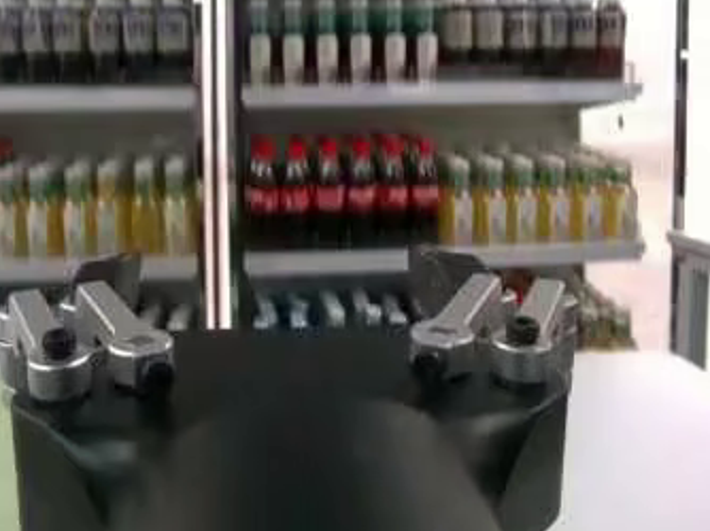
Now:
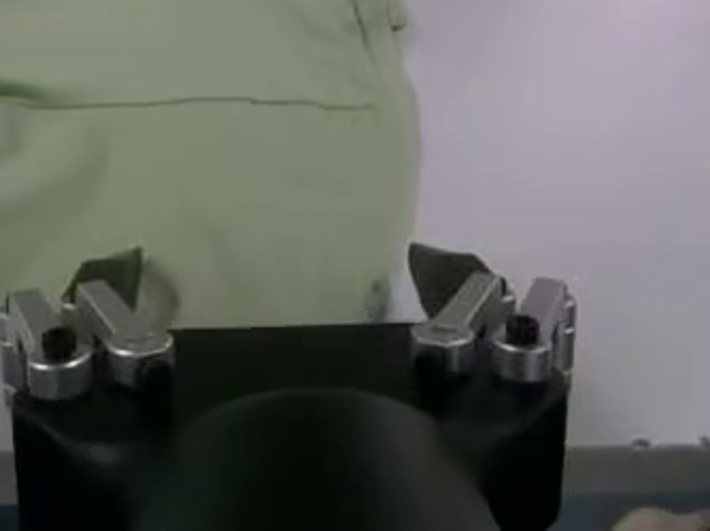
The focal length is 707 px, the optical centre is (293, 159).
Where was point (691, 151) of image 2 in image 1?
out of view
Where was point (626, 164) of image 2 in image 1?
out of view
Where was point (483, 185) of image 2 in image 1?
out of view
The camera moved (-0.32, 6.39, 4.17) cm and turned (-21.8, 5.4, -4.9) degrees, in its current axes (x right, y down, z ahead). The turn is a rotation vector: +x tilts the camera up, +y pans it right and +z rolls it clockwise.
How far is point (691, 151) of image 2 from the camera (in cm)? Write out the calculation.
Same point in image 1: out of view, so can't triangulate
Depth by eye ≈ 34.0 cm
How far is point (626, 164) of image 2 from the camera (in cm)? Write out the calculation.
Same point in image 1: out of view, so can't triangulate
Depth by eye ≈ 32.1 cm
